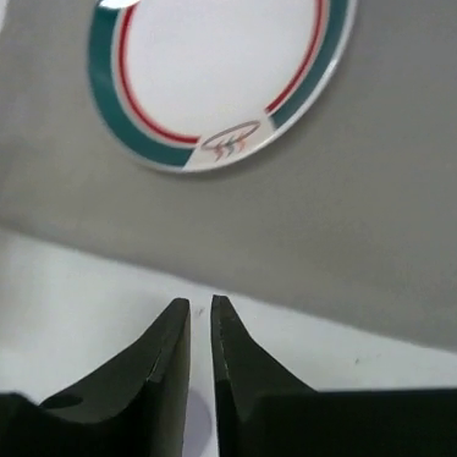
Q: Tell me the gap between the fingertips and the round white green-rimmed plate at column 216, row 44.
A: 9.3 in
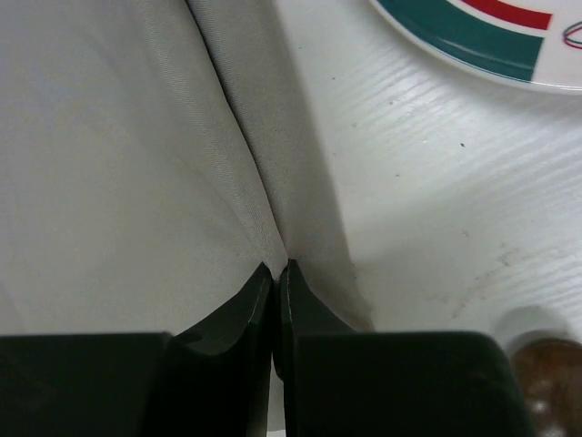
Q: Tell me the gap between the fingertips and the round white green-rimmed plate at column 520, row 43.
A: 4.6 in
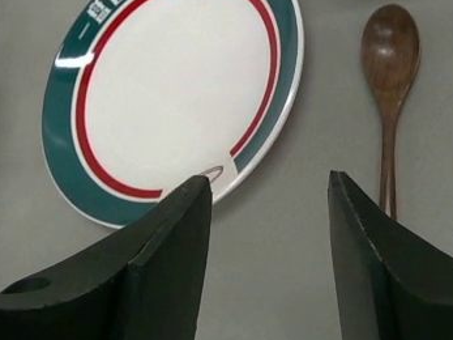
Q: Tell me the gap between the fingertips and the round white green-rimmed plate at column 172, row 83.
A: 8.3 in
